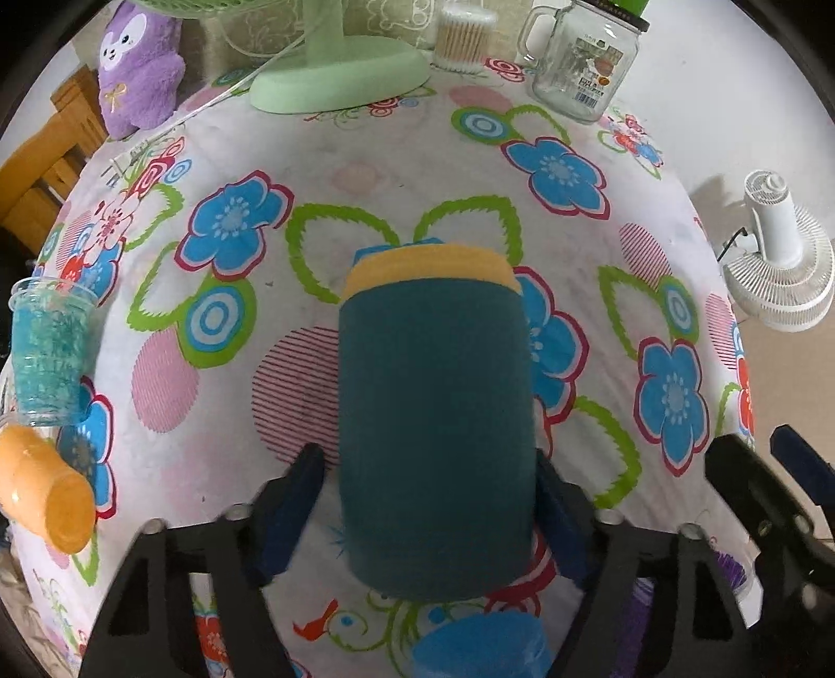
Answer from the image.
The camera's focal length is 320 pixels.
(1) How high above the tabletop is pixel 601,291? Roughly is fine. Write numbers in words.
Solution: zero centimetres
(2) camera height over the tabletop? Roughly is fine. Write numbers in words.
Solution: fourteen centimetres
